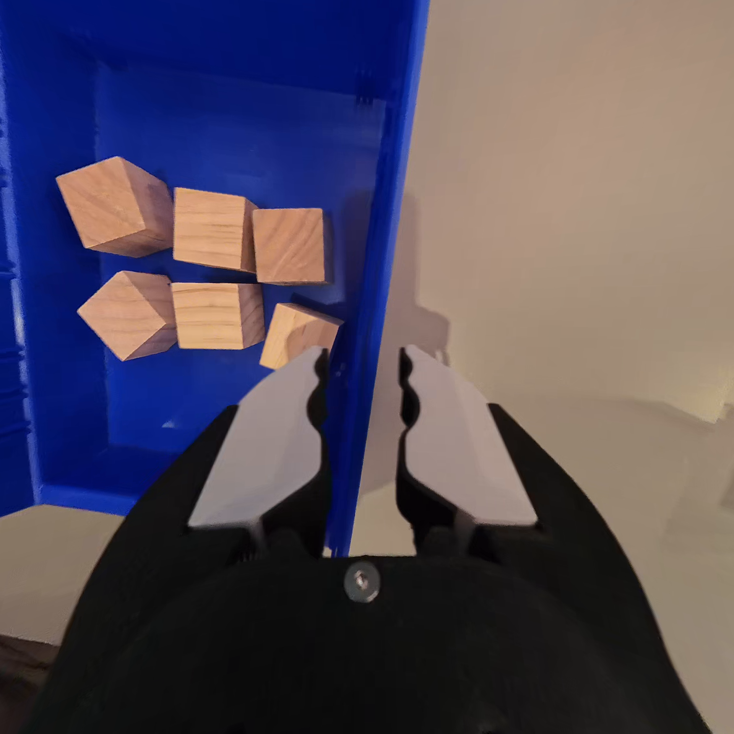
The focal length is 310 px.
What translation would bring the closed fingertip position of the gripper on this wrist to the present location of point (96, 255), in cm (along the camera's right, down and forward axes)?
(-18.4, -7.0, 6.5)

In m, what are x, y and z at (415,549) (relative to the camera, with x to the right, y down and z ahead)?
(0.038, 0.143, 0.243)

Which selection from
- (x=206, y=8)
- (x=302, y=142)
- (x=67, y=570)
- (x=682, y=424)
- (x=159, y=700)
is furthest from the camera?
(x=67, y=570)

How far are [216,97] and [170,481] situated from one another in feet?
0.765

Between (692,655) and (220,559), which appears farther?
(692,655)

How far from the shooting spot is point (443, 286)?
21.3 cm

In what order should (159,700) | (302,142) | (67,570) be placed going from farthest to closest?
(67,570) > (302,142) > (159,700)

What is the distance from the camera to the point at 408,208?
0.204 meters

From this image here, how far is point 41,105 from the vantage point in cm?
16.8

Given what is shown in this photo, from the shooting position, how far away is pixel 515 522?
63 millimetres

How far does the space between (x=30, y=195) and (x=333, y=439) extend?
8.96 inches

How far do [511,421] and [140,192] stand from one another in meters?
0.223

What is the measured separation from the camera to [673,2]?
17.5 centimetres

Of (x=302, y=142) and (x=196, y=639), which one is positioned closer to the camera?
(x=196, y=639)

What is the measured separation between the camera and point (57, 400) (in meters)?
0.202

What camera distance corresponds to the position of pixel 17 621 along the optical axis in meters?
0.292

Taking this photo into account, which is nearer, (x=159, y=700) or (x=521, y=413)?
(x=159, y=700)

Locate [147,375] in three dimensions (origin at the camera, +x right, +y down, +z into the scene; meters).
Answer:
(-0.165, 0.006, 0.232)

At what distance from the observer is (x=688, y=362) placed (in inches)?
8.52

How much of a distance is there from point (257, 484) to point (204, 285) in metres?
0.146

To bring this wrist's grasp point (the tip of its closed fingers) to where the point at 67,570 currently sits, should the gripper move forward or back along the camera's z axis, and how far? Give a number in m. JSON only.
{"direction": "forward", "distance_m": 0.131}

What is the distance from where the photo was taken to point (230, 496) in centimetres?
6.8

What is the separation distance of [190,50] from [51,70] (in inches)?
3.04

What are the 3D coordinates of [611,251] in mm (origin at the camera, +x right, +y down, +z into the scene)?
(162, -76, 204)

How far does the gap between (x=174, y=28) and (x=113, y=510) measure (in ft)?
0.915

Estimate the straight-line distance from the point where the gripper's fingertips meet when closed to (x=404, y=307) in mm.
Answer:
85

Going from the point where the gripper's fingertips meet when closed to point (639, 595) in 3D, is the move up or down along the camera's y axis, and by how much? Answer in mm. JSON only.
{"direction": "down", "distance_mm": 45}
